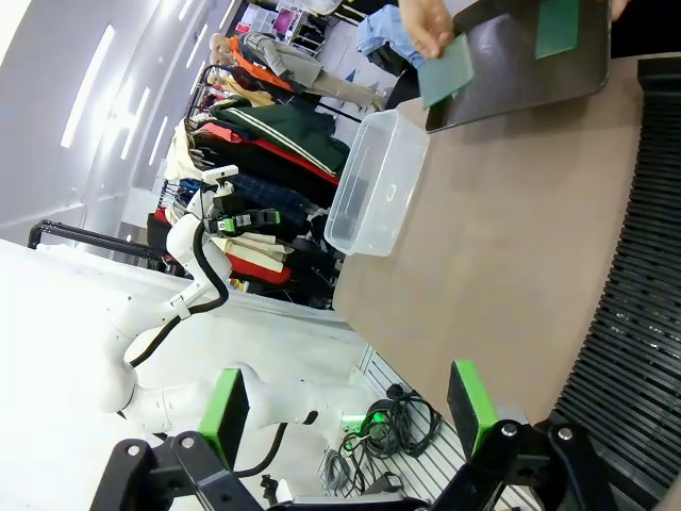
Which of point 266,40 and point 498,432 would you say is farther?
point 266,40

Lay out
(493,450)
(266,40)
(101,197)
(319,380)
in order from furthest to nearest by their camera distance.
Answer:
(101,197), (266,40), (319,380), (493,450)

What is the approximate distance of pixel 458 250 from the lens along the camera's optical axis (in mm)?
645

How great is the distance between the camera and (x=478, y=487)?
0.254 feet

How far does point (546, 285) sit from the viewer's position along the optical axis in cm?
45.7

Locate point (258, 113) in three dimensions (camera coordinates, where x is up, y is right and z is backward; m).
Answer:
(0.746, -0.414, -1.771)

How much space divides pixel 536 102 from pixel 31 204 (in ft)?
10.204

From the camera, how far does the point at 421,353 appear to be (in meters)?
0.664

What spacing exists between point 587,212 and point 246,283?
2556 mm

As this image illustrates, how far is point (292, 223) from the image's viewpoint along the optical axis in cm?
199.9

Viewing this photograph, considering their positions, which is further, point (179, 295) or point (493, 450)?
point (179, 295)

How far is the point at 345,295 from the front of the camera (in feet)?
3.282

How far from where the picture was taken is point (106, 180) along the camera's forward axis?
4153mm

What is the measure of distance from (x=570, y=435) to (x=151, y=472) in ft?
0.383

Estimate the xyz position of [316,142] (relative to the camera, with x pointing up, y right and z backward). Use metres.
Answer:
(0.610, -0.125, -1.853)

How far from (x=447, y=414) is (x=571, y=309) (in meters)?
0.265

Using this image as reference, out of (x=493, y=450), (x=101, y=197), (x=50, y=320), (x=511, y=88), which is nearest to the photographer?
(x=493, y=450)

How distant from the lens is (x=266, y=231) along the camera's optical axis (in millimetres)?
2048

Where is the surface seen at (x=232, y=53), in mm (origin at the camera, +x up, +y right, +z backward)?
(1832, -951, -2906)

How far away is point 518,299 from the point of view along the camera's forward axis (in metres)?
0.495

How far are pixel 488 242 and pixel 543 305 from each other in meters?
0.157

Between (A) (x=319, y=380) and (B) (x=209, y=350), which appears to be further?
(A) (x=319, y=380)

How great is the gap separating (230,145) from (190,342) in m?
1.021
